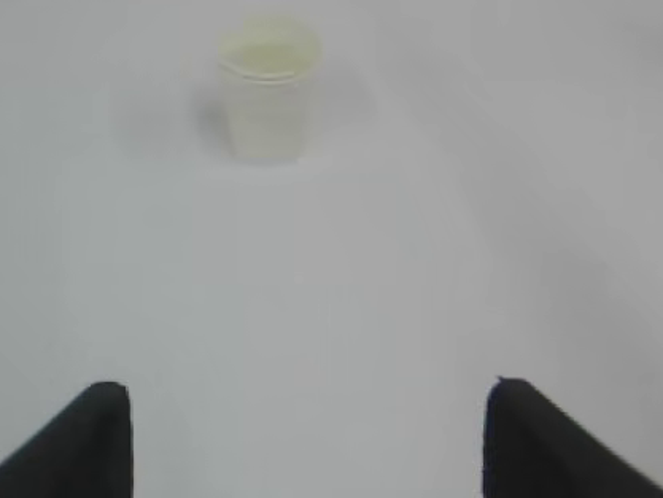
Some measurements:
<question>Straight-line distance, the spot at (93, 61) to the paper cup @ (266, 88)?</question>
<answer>roughly 7.8 in</answer>
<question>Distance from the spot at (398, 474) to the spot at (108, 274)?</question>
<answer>roughly 8.2 in</answer>
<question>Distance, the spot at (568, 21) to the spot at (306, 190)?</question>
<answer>roughly 11.5 in</answer>
